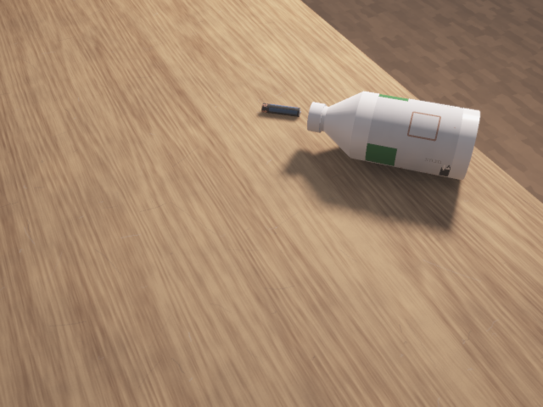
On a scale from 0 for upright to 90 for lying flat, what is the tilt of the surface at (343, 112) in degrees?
47 deg.
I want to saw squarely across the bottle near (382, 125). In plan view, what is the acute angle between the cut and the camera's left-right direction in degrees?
71 deg.
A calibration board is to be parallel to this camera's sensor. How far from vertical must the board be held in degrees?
46 deg.
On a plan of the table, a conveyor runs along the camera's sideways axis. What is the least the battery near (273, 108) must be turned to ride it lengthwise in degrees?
13 deg.
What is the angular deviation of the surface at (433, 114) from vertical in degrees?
81 deg.
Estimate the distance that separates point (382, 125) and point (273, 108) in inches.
5.9 in.
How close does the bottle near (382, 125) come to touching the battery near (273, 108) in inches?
1.5 in.
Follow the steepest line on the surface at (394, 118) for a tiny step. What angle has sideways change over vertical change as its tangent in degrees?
60 deg.
